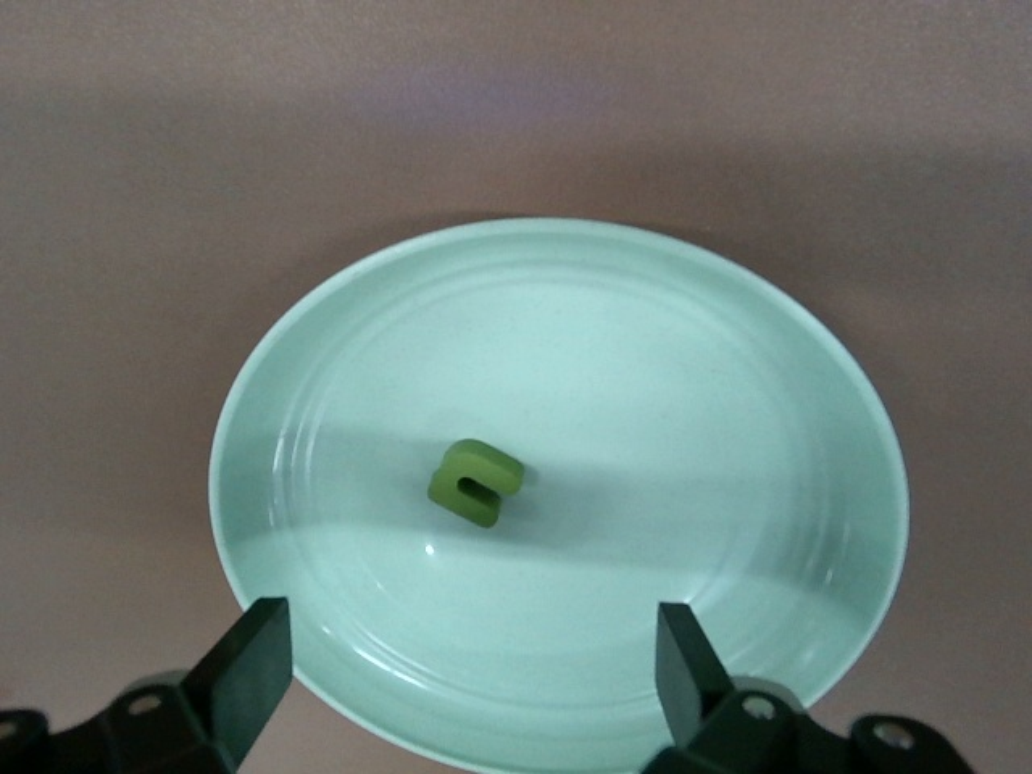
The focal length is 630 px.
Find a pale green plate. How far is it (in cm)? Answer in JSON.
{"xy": [703, 442], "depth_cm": 18.5}
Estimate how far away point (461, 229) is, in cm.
14.3
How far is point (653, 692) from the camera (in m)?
0.222
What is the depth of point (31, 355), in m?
0.196
